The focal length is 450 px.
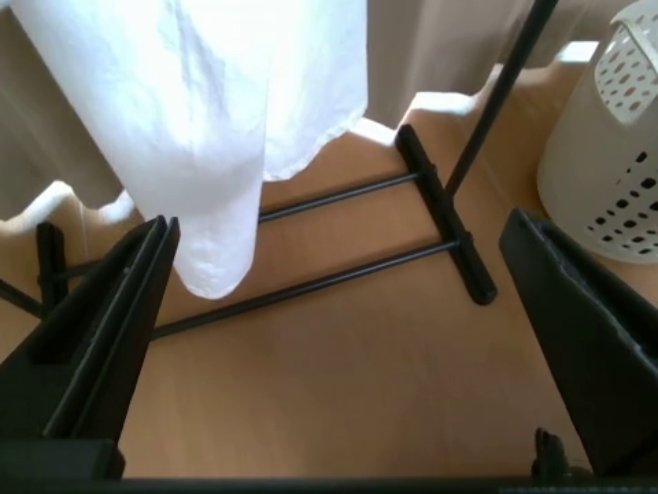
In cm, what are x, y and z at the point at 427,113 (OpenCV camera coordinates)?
(22.1, -30.3, 102.9)

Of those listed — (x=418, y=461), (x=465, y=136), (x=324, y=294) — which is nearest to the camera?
(x=418, y=461)

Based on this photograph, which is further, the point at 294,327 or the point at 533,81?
the point at 533,81

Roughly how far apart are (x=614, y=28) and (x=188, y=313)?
0.781 meters

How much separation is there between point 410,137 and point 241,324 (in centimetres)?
52.1

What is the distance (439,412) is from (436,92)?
2.176 ft

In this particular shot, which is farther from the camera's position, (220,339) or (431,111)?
(431,111)

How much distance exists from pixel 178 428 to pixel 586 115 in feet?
2.676

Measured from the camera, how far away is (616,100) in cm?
64.4

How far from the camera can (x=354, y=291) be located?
83.8cm

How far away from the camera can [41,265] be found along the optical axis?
0.812 meters

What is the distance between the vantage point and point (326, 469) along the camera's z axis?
70.0 cm

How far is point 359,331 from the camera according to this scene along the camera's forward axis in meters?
0.805

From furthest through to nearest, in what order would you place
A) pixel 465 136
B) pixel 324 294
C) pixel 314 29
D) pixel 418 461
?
pixel 465 136 > pixel 324 294 > pixel 418 461 > pixel 314 29

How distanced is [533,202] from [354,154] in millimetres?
378

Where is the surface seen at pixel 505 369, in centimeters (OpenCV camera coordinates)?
(29.9, 21.0, 77.8)

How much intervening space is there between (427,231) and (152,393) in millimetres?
585

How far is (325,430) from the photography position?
0.730m

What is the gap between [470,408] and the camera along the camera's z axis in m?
0.751

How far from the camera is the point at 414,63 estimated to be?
85.7 cm

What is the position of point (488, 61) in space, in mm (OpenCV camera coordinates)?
(327, -382, 937)

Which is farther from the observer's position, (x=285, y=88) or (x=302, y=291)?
(x=302, y=291)

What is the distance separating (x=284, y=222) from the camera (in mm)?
892
